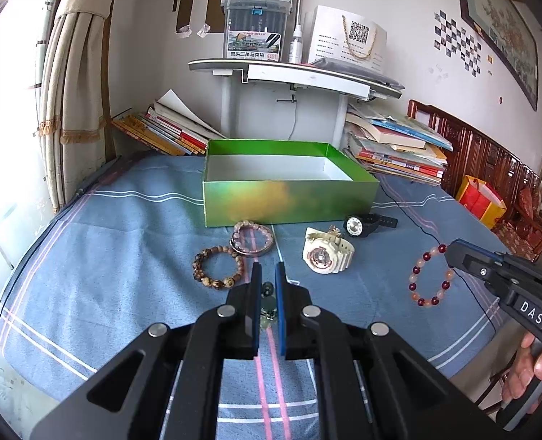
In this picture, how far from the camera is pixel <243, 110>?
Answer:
Pixel <243, 110> sits about 62.4 centimeters away.
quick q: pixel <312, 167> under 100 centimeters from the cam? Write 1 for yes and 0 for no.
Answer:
1
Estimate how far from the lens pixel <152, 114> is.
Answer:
44.2 centimeters.
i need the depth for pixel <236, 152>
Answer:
Estimated at 45.4 centimeters.
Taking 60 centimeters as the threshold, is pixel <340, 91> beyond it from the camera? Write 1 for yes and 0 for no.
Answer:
0
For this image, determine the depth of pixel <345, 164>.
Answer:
About 43.0 centimeters from the camera.
